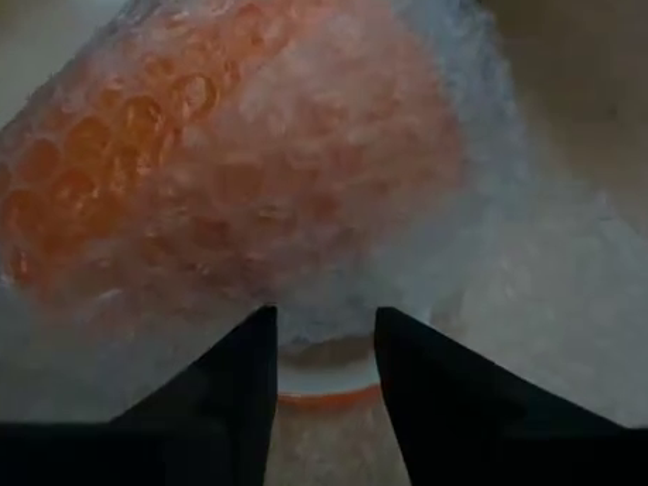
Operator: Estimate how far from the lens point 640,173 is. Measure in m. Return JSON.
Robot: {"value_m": 0.188}
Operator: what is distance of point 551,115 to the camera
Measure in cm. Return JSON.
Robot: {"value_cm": 20.3}
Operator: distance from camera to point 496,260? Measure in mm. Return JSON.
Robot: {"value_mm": 167}
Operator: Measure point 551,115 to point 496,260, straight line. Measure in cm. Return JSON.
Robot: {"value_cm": 7.9}
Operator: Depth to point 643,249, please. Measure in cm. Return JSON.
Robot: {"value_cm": 17.1}
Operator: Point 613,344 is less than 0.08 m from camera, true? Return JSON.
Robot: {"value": false}
